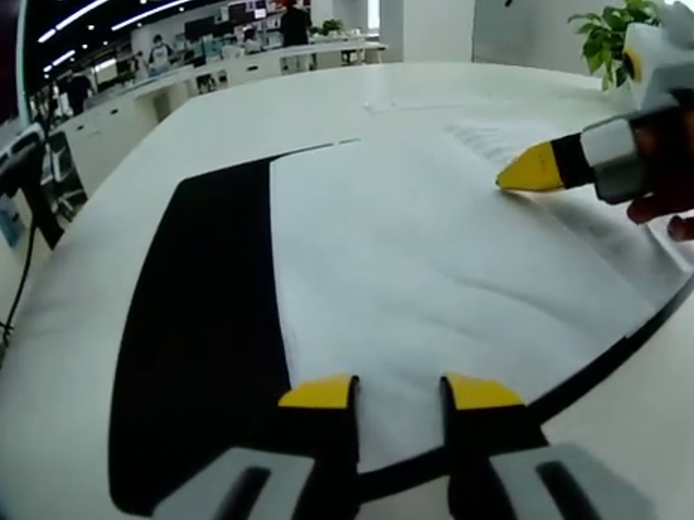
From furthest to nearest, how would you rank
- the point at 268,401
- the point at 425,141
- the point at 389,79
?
the point at 389,79
the point at 425,141
the point at 268,401

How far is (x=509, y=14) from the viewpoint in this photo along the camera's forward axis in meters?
2.136

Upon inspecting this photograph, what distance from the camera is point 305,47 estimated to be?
2.361 m

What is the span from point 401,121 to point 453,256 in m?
0.271

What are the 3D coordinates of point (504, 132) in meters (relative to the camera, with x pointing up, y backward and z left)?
(0.144, -0.302, -0.175)

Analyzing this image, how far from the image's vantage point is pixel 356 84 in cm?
61.3

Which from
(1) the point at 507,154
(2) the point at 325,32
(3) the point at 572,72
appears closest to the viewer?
(1) the point at 507,154

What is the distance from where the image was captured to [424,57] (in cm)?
231.7

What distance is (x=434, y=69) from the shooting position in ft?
2.464

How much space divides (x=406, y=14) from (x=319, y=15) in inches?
182.22

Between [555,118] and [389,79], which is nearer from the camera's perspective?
[555,118]

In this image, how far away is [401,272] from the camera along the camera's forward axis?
16.9cm

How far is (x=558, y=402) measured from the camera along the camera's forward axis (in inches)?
4.03

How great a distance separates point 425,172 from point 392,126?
0.499 feet

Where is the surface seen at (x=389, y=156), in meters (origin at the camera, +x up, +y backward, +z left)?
(0.097, -0.282, -0.038)

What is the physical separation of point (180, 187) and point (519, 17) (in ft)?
11.119

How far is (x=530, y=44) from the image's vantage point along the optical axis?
209.5 centimetres

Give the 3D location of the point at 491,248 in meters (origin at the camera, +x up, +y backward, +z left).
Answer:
(0.006, -0.170, -0.084)

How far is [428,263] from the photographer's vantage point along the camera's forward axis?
0.171 m

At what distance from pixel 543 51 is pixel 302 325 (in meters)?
3.210

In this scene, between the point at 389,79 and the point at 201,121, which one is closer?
the point at 201,121

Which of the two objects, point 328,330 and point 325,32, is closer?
point 328,330

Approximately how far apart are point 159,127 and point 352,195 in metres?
0.613
